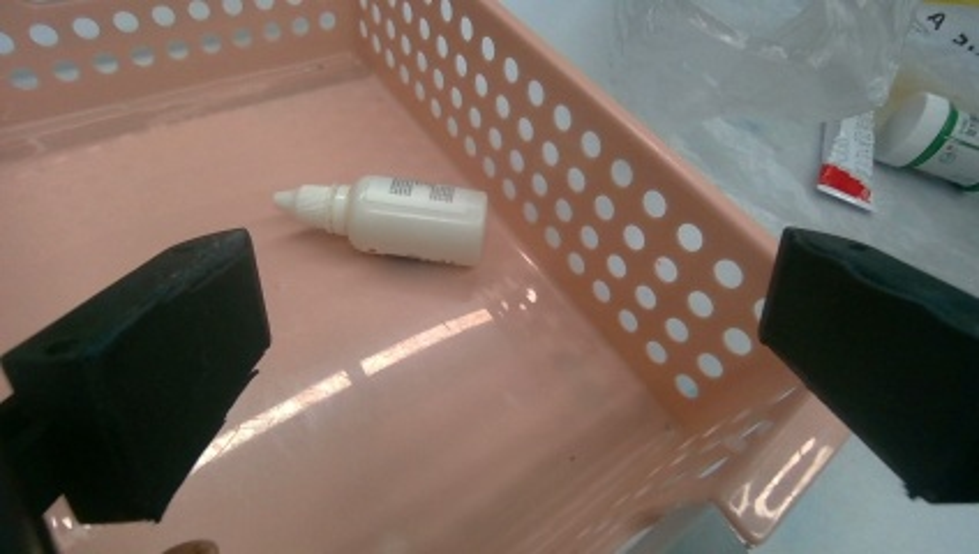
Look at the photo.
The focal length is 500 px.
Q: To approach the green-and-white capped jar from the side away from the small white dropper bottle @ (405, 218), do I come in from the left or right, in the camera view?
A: right
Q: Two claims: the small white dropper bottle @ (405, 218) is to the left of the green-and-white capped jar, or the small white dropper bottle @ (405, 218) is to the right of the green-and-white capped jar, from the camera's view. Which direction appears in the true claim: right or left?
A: left
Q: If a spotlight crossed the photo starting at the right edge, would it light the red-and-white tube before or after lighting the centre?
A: before
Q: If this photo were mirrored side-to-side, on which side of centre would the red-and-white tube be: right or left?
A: left
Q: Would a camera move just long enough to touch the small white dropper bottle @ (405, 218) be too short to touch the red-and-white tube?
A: yes
